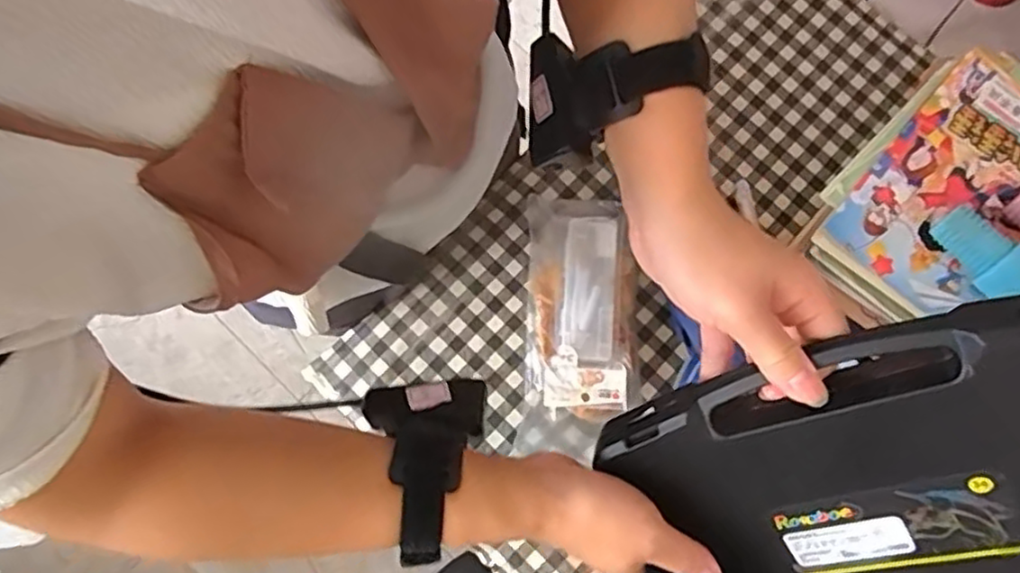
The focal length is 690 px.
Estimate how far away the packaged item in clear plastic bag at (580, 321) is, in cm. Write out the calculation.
Endpoints: (579, 199), (582, 418)
Physical size ≈ 19.7 cm
Size in pixels = √((582 − 579)² + (418 − 199)²) = 219 px
Distance from the camera = focal length × physical size ÷ size in pixels = 690 × 19.7 ÷ 219 = 62.1 cm
